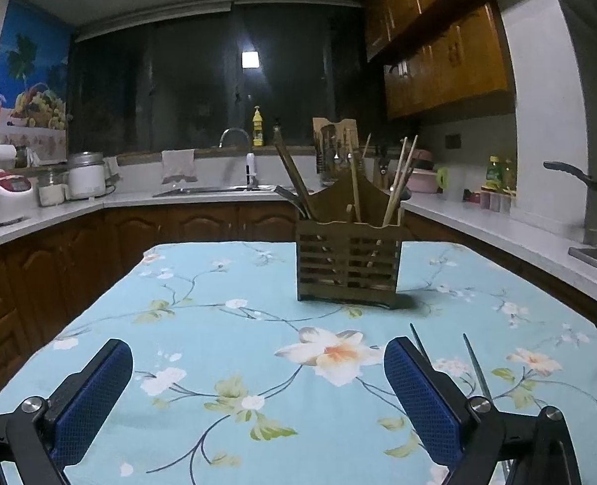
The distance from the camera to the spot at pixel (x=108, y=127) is 1.869 m.
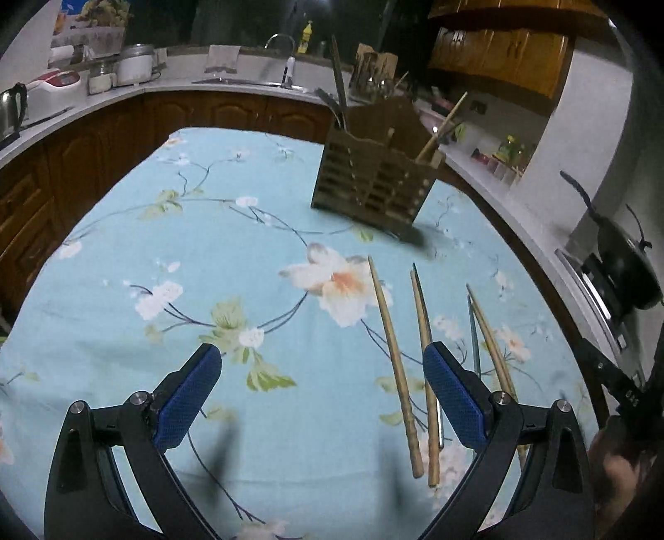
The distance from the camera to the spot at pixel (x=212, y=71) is 1.222 m.
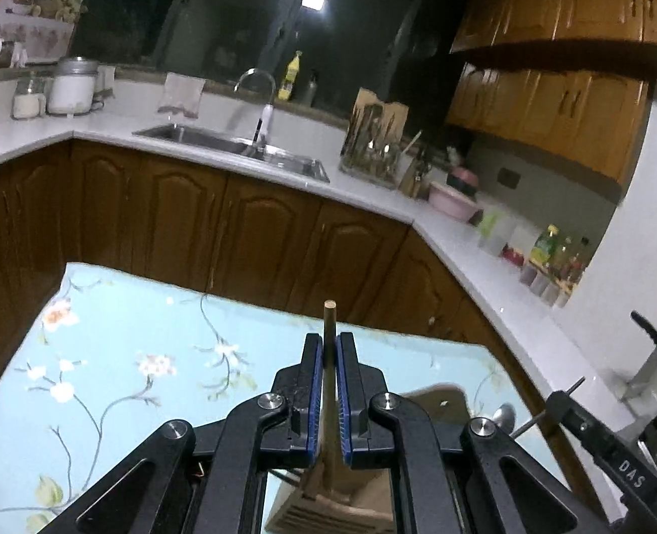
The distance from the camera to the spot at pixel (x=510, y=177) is 1.359 m.
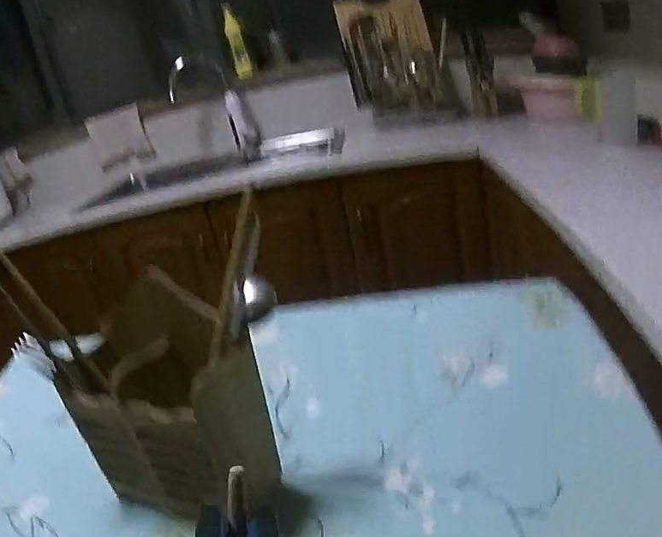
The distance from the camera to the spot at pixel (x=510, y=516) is 0.328 m.
